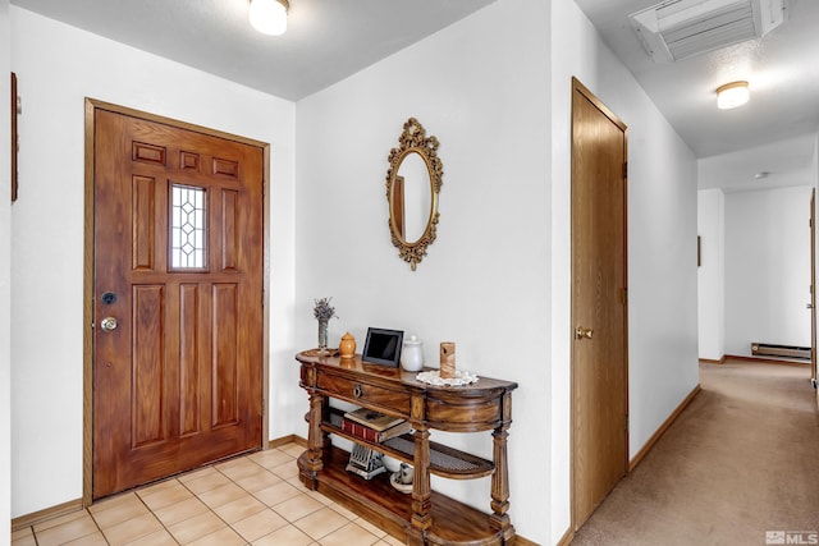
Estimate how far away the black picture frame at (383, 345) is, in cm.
239.3
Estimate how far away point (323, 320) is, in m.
2.70
